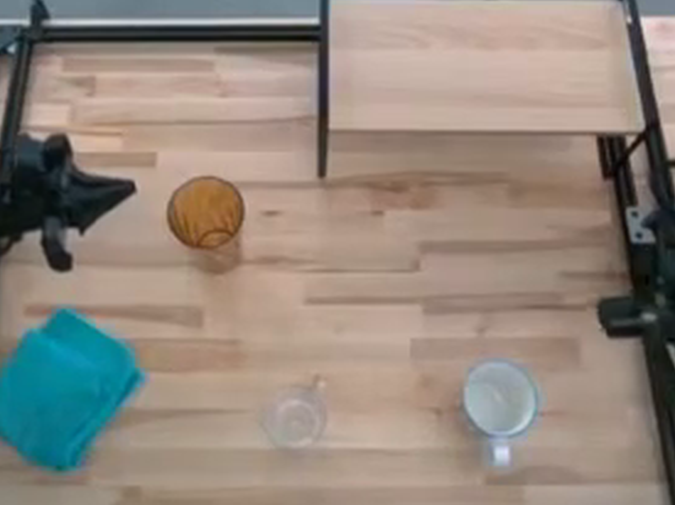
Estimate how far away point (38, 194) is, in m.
0.862
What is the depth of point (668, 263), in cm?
74.1
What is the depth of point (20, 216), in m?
0.861
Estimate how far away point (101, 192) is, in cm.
88.8
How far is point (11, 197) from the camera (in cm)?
85.6
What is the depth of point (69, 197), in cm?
86.9
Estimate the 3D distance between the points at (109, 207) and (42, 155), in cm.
10.2
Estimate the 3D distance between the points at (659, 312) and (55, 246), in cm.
61.0
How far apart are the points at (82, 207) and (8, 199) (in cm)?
8.0
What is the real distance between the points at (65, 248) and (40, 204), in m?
0.070
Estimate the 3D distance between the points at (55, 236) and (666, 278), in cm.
61.6
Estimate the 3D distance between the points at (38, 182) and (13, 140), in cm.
6.3
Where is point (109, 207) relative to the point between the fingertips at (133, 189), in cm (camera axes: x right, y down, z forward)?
-2.6, 1.9, -1.0
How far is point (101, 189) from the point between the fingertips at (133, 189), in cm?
3.7
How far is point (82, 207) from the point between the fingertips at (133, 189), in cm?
6.1
